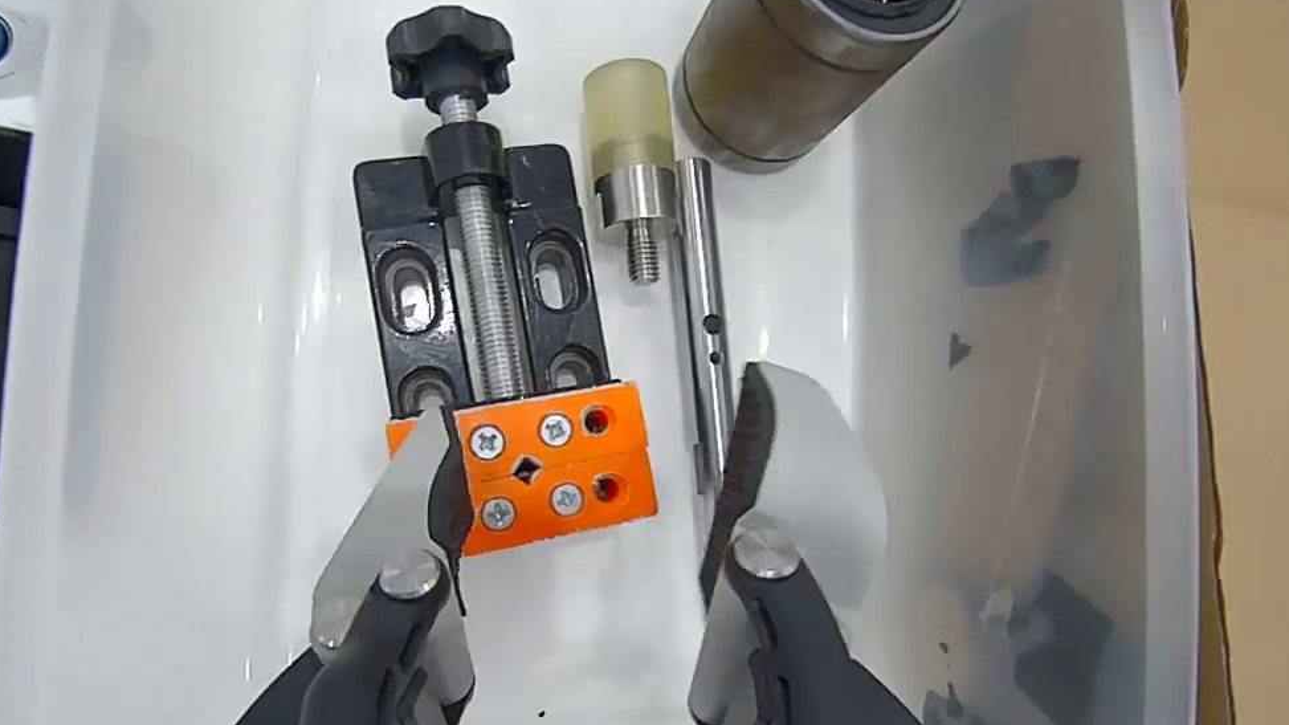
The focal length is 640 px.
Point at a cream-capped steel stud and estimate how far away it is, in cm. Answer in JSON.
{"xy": [631, 157], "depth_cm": 17.9}
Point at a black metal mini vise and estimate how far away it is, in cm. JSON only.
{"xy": [492, 289], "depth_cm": 15.6}
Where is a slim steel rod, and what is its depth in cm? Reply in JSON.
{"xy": [704, 301], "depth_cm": 19.1}
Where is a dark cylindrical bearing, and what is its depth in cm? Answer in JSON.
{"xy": [823, 11], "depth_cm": 13.3}
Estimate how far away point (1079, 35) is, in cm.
12.9
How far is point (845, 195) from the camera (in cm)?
20.6
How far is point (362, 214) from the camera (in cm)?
16.3
